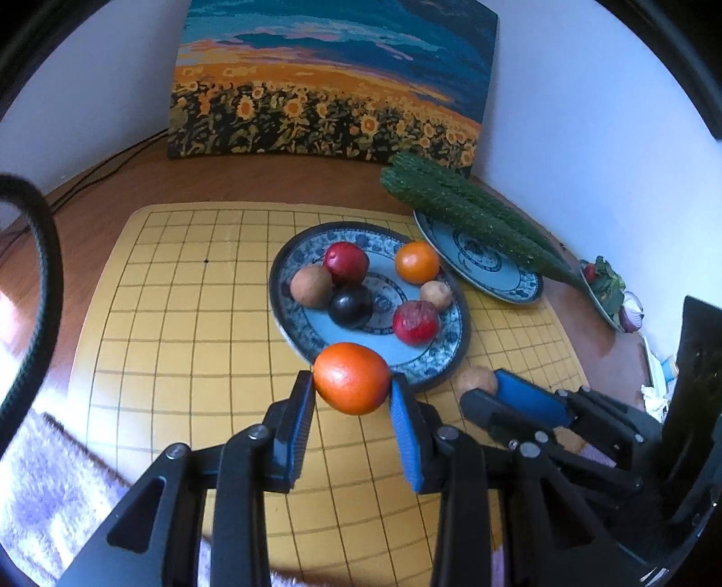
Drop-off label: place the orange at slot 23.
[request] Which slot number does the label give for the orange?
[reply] Slot 23
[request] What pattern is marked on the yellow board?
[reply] It has a grid of dark crossing lines.
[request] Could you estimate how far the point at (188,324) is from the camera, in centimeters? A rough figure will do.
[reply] 15 cm
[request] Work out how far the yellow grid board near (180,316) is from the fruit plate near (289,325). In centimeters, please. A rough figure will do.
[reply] 7 cm
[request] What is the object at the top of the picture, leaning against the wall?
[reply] A painting of a sunflower field
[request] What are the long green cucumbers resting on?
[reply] A blue patterned plate
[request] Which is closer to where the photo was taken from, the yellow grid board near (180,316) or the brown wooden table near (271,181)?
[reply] the yellow grid board
